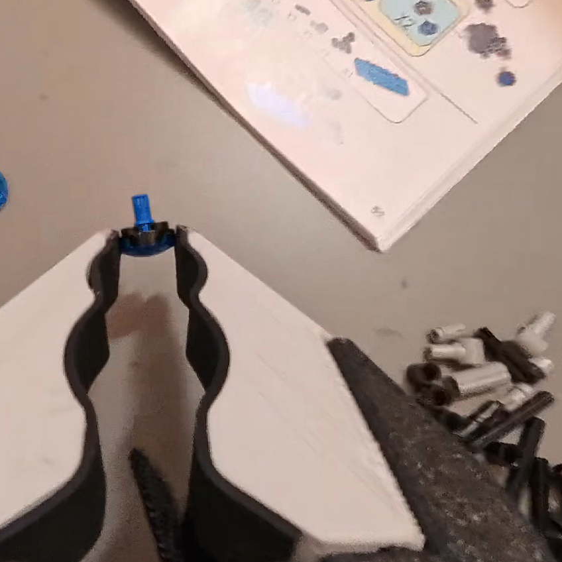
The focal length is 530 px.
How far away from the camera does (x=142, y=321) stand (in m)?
0.169

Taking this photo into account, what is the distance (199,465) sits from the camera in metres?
0.072

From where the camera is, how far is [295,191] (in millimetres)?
191

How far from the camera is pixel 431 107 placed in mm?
206

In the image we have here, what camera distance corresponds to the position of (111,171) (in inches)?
6.98

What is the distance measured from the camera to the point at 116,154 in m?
0.179
